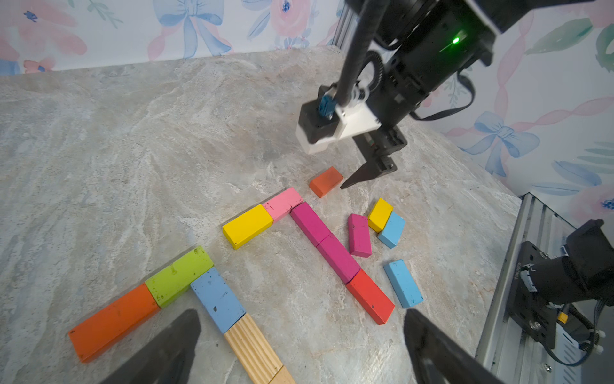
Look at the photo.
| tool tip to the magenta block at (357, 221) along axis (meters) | 0.222 |
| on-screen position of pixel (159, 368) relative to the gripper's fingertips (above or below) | below |
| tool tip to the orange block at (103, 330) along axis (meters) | 0.058 |
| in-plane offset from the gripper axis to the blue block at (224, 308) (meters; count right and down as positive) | [-0.081, +0.114] |
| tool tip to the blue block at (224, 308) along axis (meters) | 0.089 |
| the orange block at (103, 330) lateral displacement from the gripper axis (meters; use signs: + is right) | -0.178 |
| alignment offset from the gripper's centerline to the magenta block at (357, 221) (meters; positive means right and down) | [+0.086, +0.101] |
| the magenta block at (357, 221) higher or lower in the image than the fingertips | higher |
